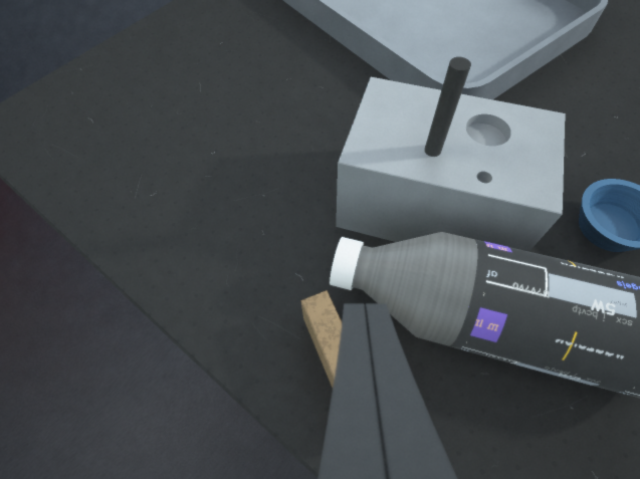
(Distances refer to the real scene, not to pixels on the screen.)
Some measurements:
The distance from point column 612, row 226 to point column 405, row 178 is 17.0 centimetres.
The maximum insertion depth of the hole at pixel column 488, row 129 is 0.8 centimetres.
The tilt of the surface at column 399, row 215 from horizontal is 90°.
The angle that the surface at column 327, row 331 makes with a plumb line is 90°.
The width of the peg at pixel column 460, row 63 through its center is 1.0 centimetres.
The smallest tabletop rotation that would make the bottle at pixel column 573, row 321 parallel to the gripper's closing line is 15°.
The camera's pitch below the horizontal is 60°.
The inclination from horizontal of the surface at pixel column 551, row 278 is 8°.
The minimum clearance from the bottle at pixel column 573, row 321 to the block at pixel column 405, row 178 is 0.9 centimetres.
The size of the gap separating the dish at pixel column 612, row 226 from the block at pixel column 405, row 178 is 3.5 centimetres.
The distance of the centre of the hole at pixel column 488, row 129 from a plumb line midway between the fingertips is 16.1 centimetres.
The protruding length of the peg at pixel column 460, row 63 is 5.9 centimetres.
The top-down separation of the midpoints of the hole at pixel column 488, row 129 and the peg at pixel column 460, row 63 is 3.9 centimetres.
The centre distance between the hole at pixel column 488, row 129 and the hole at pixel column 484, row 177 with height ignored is 3.8 centimetres.
